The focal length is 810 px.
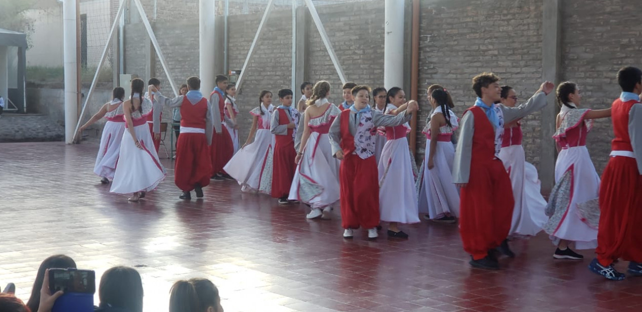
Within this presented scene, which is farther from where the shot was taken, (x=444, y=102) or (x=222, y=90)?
(x=222, y=90)

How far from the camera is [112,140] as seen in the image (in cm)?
1337

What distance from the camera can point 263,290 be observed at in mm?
6351

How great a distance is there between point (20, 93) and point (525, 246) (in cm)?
2452

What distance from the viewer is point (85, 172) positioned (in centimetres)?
1546

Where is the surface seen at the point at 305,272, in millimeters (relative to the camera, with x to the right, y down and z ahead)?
(-138, 1011, 7008)

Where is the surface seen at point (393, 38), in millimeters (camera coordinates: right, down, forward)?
(1244, -2010, 13813)

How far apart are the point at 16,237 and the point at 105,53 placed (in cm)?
1395

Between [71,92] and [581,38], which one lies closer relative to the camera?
[581,38]

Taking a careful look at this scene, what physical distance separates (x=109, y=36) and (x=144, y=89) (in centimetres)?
171

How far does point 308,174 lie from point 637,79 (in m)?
4.64

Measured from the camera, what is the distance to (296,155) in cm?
1127

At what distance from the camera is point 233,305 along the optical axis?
5.88 m

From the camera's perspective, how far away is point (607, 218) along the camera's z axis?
267 inches

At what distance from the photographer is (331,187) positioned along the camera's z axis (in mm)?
10164

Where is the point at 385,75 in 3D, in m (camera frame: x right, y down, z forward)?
(1.11, -1.40, 14.00)

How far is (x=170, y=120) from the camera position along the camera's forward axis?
69.9 ft

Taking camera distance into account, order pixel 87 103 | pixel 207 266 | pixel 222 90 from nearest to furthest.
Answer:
pixel 207 266 → pixel 222 90 → pixel 87 103

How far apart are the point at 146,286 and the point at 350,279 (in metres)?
1.67

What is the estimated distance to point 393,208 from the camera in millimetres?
8727

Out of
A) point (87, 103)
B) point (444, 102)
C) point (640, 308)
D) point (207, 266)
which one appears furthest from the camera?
point (87, 103)

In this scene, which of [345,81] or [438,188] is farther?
[345,81]

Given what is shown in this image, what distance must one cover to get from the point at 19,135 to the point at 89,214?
16.6 m
